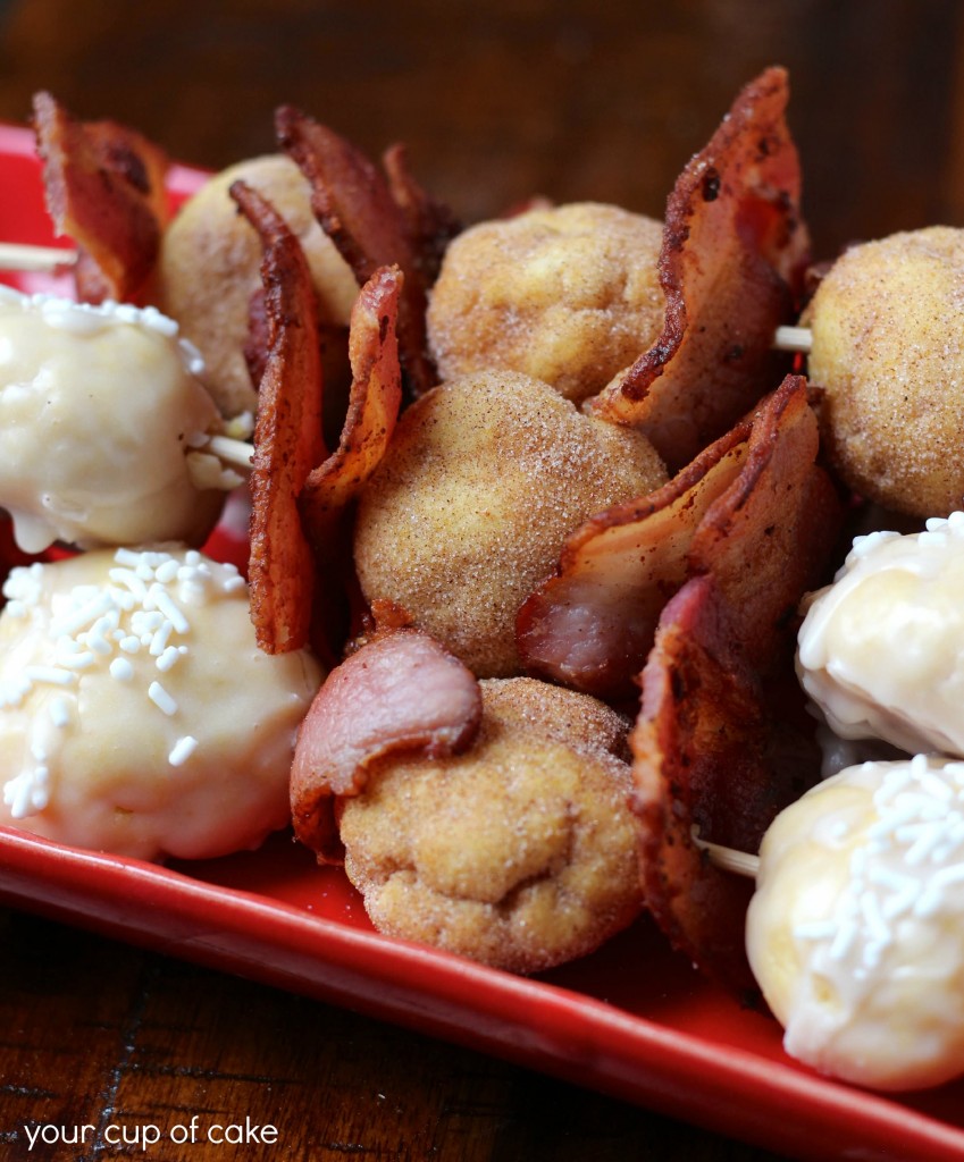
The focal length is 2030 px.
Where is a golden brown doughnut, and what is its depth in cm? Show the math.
Pixel: (487, 506)
Endpoints: (399, 604), (573, 406)
Size in pixels = √((573 - 399)² + (604 - 406)²) = 264 px
True size ≈ 3.2 cm
Distance from the camera = focal length × true size / size in pixels = 2030 × 3.2 / 264 = 24.6 cm
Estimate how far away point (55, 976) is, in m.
0.260
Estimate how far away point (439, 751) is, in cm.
22.8
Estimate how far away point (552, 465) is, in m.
0.245
